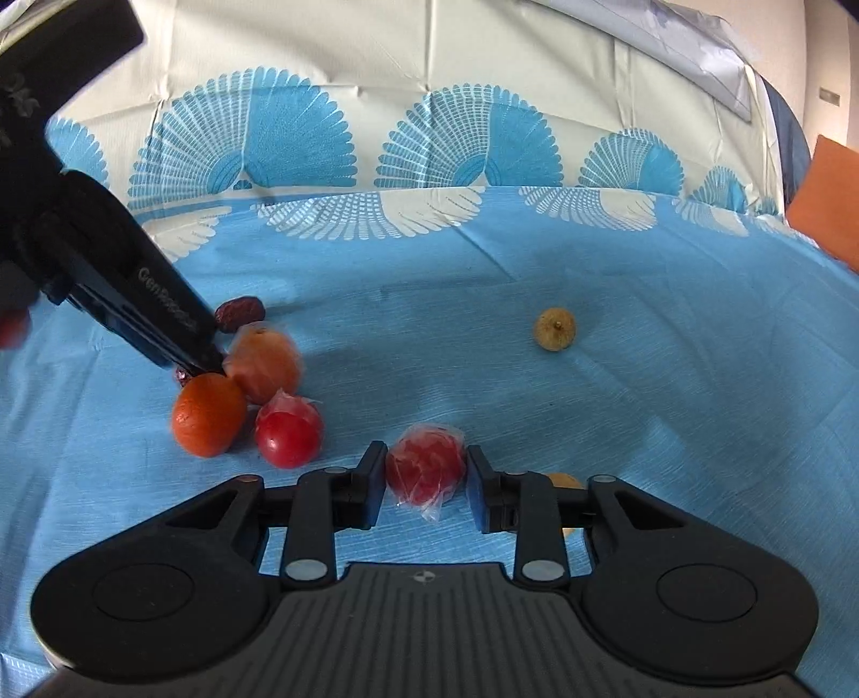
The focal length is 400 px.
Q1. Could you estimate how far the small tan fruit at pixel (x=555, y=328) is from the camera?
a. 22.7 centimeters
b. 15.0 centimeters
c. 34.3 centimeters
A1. a. 22.7 centimeters

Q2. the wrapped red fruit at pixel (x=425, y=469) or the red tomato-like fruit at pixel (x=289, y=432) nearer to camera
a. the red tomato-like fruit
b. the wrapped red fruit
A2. b. the wrapped red fruit

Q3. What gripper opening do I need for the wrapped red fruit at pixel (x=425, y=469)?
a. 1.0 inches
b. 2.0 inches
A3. a. 1.0 inches

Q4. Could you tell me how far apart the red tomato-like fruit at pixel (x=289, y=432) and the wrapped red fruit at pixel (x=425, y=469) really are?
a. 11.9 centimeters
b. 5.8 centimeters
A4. b. 5.8 centimeters

